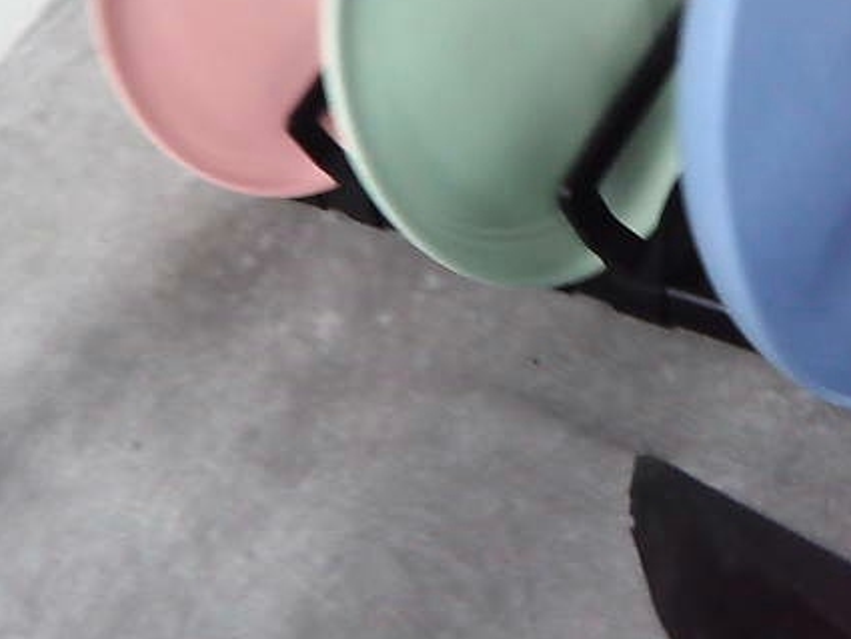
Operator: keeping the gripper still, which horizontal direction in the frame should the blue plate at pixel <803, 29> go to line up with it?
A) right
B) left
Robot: B)
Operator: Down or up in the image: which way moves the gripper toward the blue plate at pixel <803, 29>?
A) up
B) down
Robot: A)
